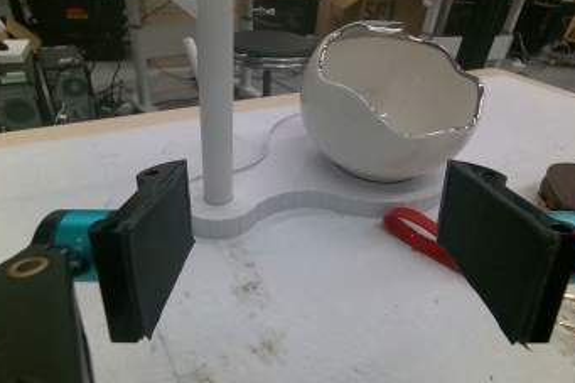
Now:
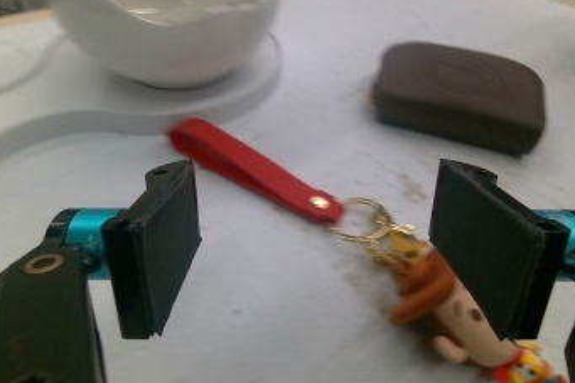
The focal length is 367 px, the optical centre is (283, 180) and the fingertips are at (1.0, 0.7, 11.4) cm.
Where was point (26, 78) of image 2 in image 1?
[261, 158]
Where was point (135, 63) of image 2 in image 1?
[362, 159]
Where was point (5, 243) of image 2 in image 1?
[283, 289]
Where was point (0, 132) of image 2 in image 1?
[263, 200]
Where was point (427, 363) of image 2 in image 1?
out of view
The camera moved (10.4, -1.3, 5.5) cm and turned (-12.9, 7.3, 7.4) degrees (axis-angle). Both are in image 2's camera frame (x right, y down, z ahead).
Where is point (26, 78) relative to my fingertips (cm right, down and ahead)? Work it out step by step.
Same point in image 1: (261, 158)
Lens distortion: small
Without the rotation = (261, 158) rotated by (12.9, -7.3, -7.4) degrees = (203, 78)
Parallax in x = 203 − 26 = 177 px
Pixels from centre = 203 − 283 = -80 px
Depth = (focal length × move right − pixels from centre × move ahead) / parallax = (367 × 10.4 − (-80) × 5.5) / 177 = (3816.8 − (-440)) / 177 = 4256.8 / 177 = 24.0 cm
Right of the camera ≈ -17.0 cm
Down from the camera ≈ -6.8 cm
Offset = (right, down, depth) − fingertips = (-17.0, -6.8, 24.0) − (1.0, 0.7, 11.4) = (-18.0, -7.5, 12.6) cm
Would closing now pinch that exact spot? no
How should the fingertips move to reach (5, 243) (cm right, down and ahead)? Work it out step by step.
Same point in image 1: (283, 289)
Lens distortion: small
Without the rotation = (283, 289) rotated by (12.9, -7.3, -7.4) degrees = (245, 206)
Parallax in x = 245 − 5 = 240 px
Pixels from centre = 245 − 283 = -38 px
Depth = (focal length × move right − pixels from centre × move ahead) / parallax = (367 × 10.4 − (-38) × 5.5) / 240 = (3816.8 − (-209)) / 240 = 4025.8 / 240 = 16.8 cm
Right of the camera ≈ -12.9 cm
Down from the camera ≈ 2.9 cm
Offset = (right, down, depth) − fingertips = (-12.9, 2.9, 16.8) − (1.0, 0.7, 11.4) = (-13.9, 2.2, 5.4) cm
Would closing now pinch that exact spot? no
